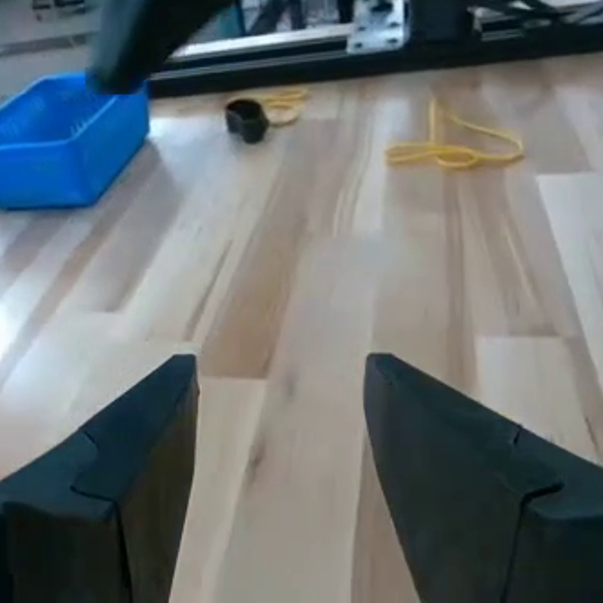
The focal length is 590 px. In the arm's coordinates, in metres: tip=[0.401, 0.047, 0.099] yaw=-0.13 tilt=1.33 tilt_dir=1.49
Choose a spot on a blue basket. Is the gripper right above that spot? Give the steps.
Blue basket: pixel (42, 157)
Spot straight below the gripper: below the image
Gap right in the image ≈ -0.156 m
Gap up in the image ≈ 0.300 m
Image right, in the arm's axes = (cos(yaw), sin(yaw)) = (cos(-0.13), sin(-0.13)) = (0.992, -0.130)
Image up, in the arm's axes = (-sin(yaw), cos(yaw)) = (0.130, 0.992)
Move = gap right × image right + gap up × image up = -0.156 × (0.992, -0.130) + 0.300 × (0.130, 0.992) = (-0.116, 0.318) m
New position = tip + move = (0.401, 0.047) + (-0.116, 0.318) = (0.285, 0.365) m
Distance to move = √((-0.116)² + 0.318²) = 0.338 m
Lined up (within 0.02 m)? 0.338 ≥ 0.02, so no
